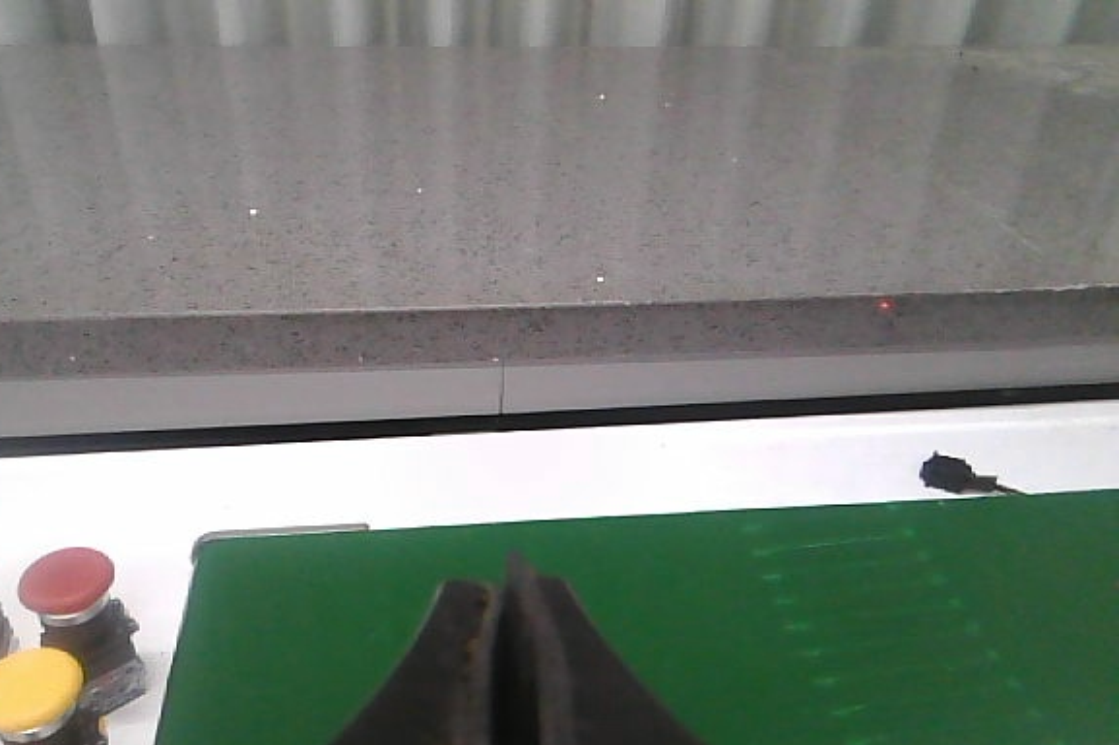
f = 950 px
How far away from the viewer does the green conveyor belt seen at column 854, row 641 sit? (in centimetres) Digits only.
40
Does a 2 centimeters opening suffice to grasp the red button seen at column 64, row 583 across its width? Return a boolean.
false
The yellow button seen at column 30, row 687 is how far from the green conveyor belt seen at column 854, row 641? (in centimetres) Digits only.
33
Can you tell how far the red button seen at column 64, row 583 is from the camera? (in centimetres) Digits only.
41
